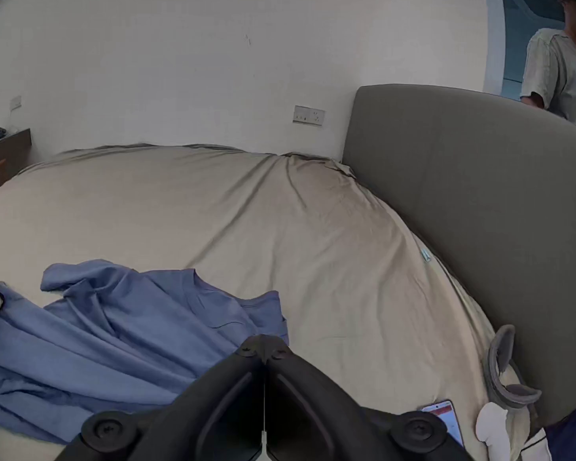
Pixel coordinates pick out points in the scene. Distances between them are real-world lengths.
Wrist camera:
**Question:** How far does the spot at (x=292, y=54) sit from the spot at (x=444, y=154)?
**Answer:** roughly 953 mm

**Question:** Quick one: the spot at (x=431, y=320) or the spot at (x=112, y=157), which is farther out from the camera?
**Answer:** the spot at (x=112, y=157)

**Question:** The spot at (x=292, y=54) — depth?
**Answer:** roughly 998 mm

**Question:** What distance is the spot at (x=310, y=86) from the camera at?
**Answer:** roughly 1111 mm

